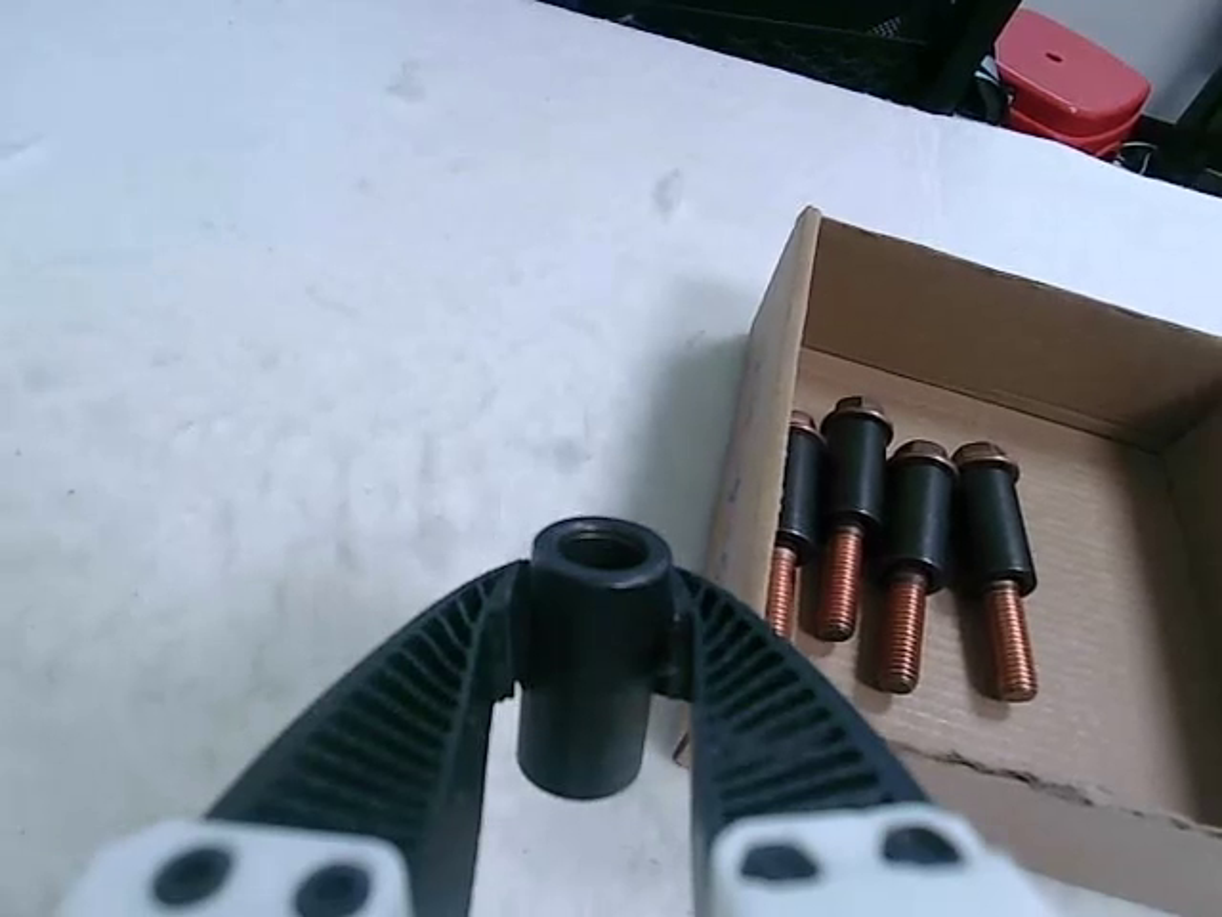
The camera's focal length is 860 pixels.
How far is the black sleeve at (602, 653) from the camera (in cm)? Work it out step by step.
True size ≈ 4.4 cm
Edges: (602, 518), (602, 797)
Apparent size = 797 - 518 = 279 px
Depth = focal length * true size / apparent size = 860 * 4.4 / 279 = 13.6 cm
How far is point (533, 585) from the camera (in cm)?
13.0
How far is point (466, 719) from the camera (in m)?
0.100
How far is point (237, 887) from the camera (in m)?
0.070
